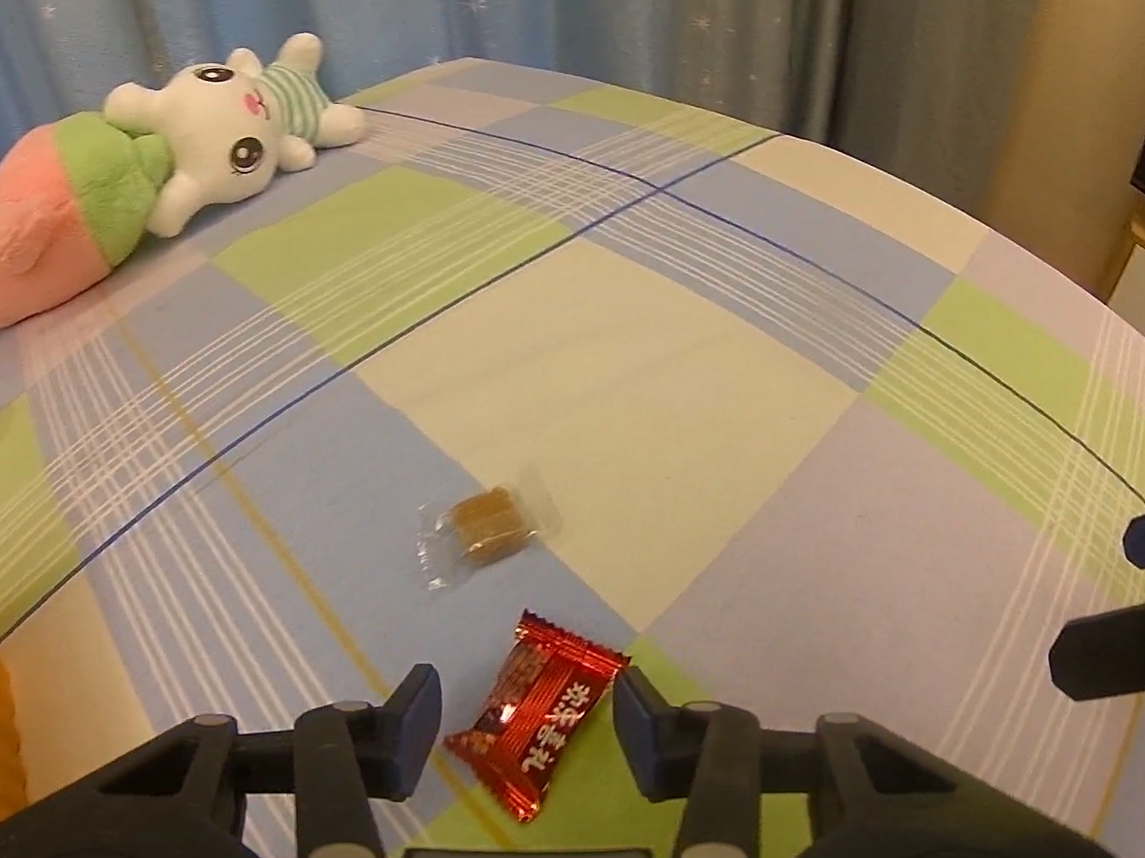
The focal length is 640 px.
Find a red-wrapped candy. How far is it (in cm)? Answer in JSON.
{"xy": [552, 675], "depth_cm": 17.1}
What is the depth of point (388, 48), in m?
0.551
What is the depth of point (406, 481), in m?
0.231
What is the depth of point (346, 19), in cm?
50.4
